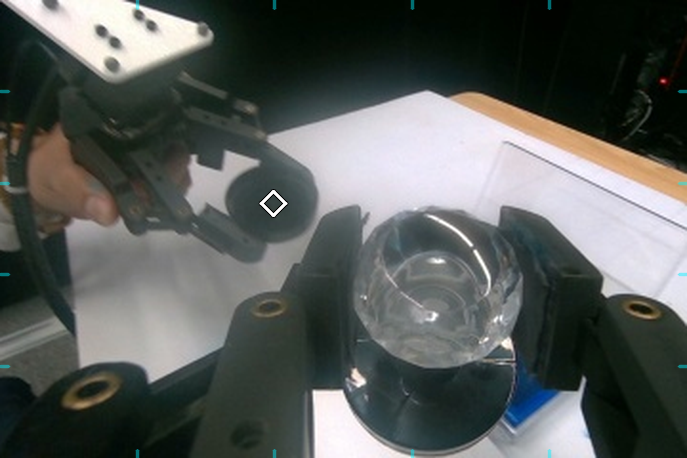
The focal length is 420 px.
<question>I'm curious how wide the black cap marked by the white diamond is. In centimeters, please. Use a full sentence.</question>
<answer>Measured across, the black cap marked by the white diamond comes to 5.1cm.</answer>
